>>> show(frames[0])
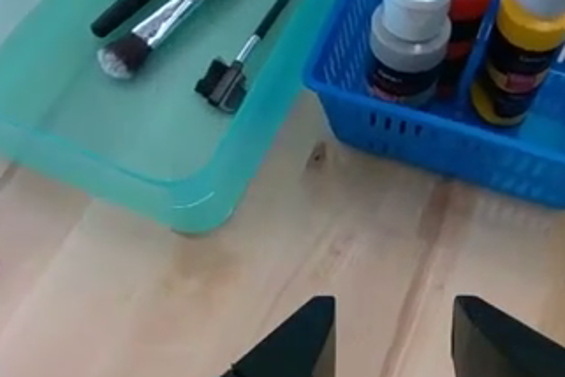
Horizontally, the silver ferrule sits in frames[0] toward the left.
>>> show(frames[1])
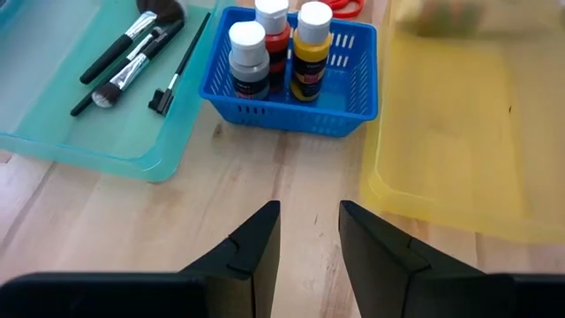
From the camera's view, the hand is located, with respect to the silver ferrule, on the right.
